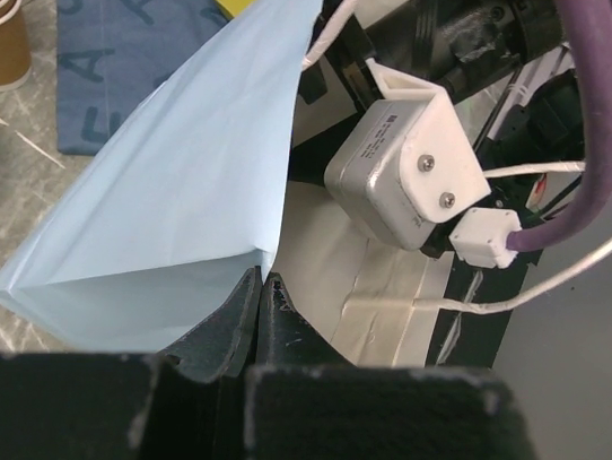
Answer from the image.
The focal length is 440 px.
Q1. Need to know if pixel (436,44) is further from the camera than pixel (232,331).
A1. Yes

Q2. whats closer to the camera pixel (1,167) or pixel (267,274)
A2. Pixel (267,274)

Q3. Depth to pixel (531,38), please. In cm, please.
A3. Roughly 19.5 centimetres

